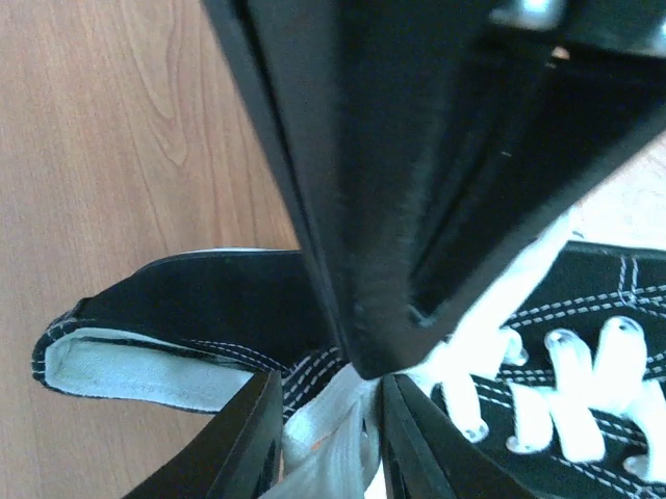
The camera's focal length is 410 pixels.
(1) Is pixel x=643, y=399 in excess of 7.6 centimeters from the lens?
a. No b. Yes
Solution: b
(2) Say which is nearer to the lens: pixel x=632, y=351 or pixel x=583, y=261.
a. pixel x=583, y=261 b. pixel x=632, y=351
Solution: b
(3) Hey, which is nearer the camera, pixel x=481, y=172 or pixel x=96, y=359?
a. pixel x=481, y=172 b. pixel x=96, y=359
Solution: a
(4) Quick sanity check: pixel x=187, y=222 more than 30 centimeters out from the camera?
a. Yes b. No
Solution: b
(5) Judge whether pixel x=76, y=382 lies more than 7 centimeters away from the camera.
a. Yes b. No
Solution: a
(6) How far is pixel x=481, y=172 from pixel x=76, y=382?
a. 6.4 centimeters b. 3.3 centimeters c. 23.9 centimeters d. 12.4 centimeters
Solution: d
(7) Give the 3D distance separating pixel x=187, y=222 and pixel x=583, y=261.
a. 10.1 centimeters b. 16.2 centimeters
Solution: b
